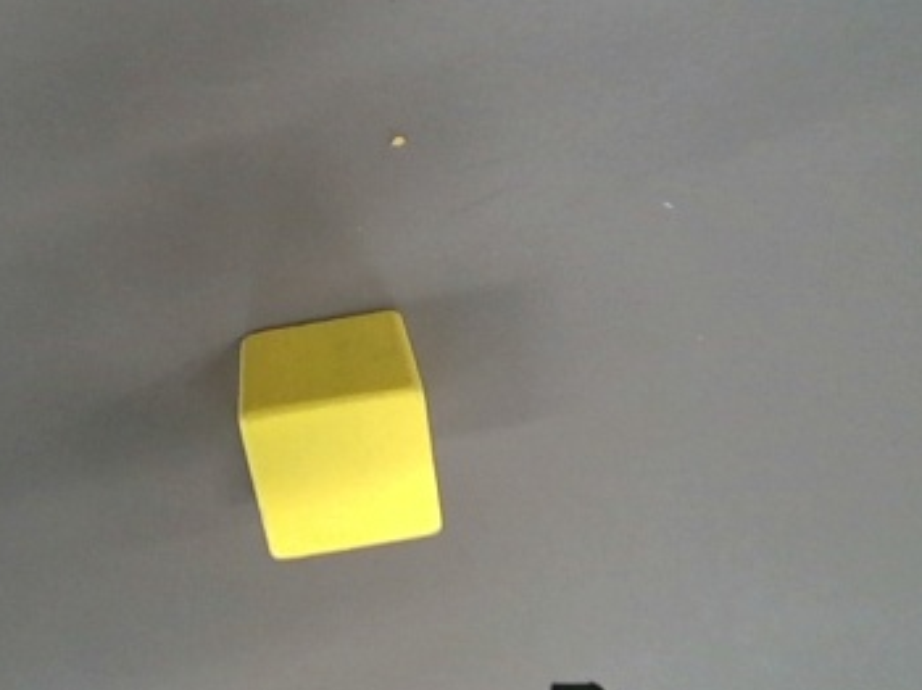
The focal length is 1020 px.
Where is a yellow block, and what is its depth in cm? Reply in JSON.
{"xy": [338, 435], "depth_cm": 26.9}
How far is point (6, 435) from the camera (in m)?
0.324
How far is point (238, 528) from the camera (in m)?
0.343
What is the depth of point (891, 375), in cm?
32.7
